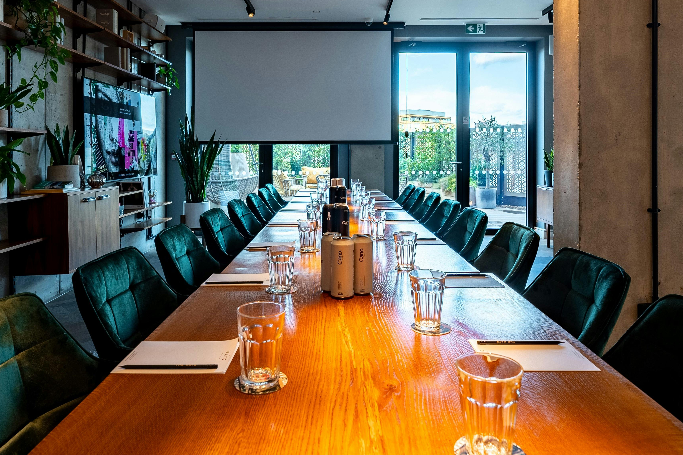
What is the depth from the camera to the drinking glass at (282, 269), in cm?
168.1
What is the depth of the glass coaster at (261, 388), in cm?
98.0
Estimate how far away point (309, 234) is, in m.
2.432
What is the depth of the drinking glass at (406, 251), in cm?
199.6
